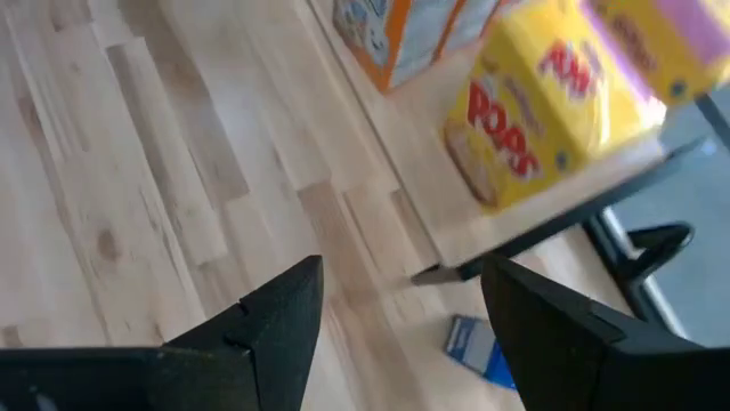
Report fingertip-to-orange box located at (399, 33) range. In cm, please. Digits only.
15.5
